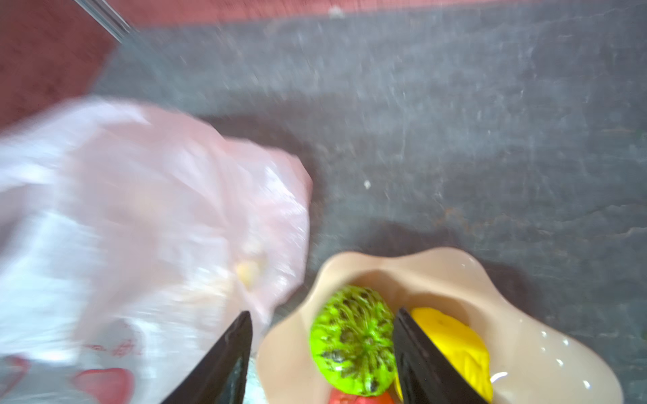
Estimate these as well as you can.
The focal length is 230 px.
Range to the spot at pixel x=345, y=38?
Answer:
Roughly 0.365 m.
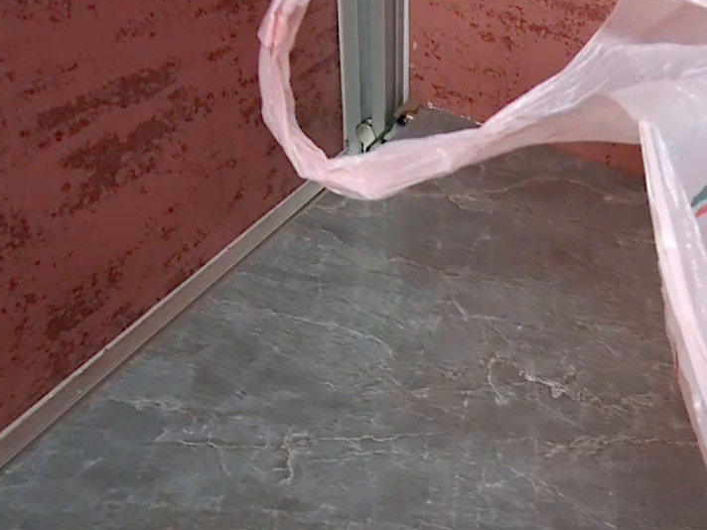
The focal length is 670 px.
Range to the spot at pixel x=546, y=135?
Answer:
Roughly 0.175 m.
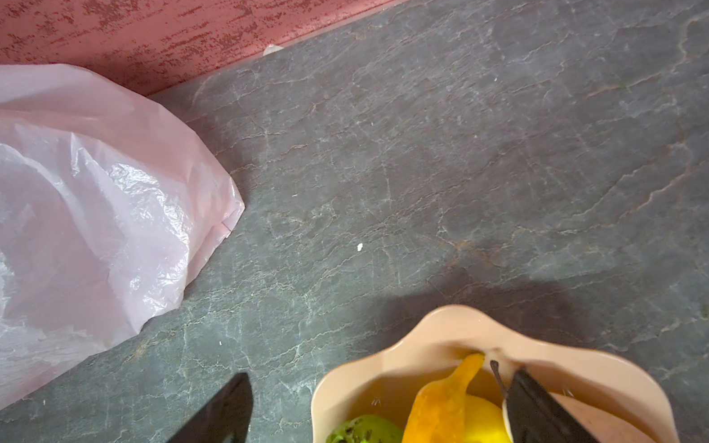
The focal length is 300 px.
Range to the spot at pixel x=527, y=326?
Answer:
Roughly 0.226 m.
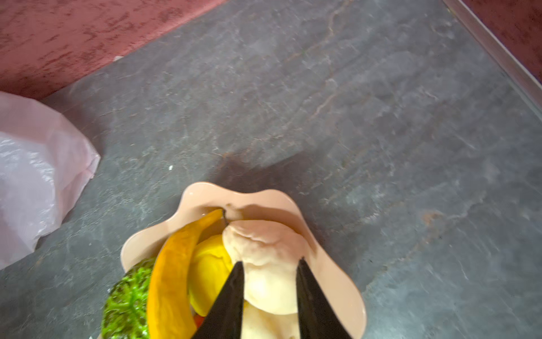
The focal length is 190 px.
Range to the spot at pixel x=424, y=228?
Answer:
Roughly 0.201 m.
